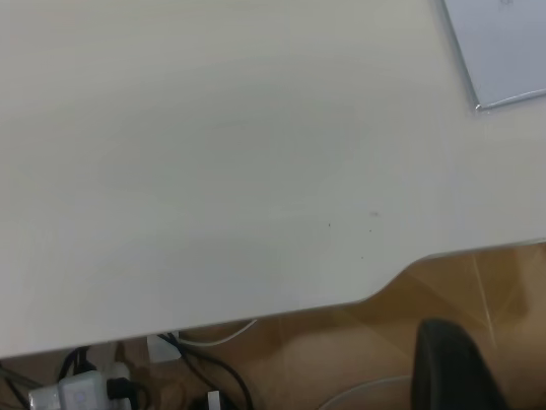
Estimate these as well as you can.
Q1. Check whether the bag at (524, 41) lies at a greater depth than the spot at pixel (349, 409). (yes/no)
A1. No.

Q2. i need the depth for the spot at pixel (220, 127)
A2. 46.9cm.

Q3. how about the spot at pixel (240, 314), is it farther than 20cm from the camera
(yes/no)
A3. Yes.

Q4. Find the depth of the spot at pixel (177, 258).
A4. 44.6cm.

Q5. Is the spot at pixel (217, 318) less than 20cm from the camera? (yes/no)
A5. No.

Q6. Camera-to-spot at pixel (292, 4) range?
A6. 49.2cm.

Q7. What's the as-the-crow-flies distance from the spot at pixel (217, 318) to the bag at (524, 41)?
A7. 31.3cm.

